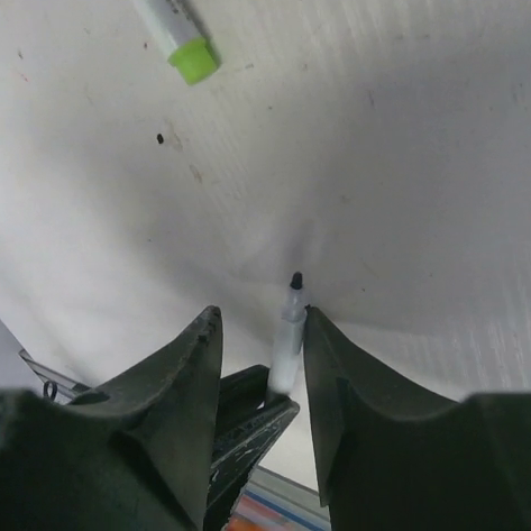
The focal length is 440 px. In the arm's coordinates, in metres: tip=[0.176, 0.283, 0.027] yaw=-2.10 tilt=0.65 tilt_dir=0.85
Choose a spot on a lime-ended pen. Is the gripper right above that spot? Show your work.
Lime-ended pen: at (165, 15)
Spot straight below the gripper: (281, 297)
Gap right in the picture ≈ -0.030 m
Gap up in the picture ≈ 0.088 m
Picture right, in the arm's axes = (cos(yaw), sin(yaw)) = (cos(-2.10), sin(-2.10)) = (-0.505, -0.863)
Picture up, in the arm's axes = (-sin(yaw), cos(yaw)) = (0.863, -0.505)
Move = gap right · picture right + gap up · picture up = -0.030 · (-0.505, -0.863) + 0.088 · (0.863, -0.505) = (0.091, -0.019) m
Goal = tip + move = (0.176, 0.283) + (0.091, -0.019) = (0.267, 0.264) m
Distance to move = √(0.091² + (-0.019)²) = 0.093 m
Lined up (within 0.02 m)? 0.093 ≥ 0.02, so no
